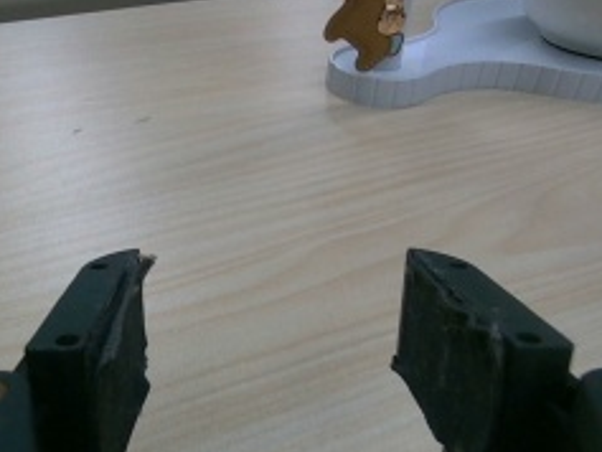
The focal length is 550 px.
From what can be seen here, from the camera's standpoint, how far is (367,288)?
18.7 cm

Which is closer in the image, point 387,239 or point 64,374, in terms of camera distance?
point 64,374

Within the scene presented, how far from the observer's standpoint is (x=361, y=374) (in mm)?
157

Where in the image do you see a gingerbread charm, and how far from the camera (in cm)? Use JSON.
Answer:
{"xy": [364, 6], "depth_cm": 27.7}

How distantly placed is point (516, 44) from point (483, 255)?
0.190 m

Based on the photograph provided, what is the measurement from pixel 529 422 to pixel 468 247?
0.139 meters

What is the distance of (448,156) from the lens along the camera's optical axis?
0.866 feet

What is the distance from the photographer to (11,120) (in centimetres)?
26.4

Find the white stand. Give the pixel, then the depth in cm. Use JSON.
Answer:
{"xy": [504, 62], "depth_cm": 31.9}

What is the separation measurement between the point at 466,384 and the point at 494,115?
244mm

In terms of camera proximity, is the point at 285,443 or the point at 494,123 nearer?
the point at 285,443

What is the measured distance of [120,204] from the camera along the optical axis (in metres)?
0.213

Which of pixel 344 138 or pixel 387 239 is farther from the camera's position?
pixel 344 138

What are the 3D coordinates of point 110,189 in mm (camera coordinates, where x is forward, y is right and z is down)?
(221, -79, -15)

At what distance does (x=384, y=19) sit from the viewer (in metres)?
0.281

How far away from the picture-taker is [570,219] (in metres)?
0.230

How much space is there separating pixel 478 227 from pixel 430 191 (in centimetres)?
2.7

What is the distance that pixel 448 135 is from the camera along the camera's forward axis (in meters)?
0.280

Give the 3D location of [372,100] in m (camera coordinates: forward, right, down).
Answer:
(0.300, 0.036, -0.066)
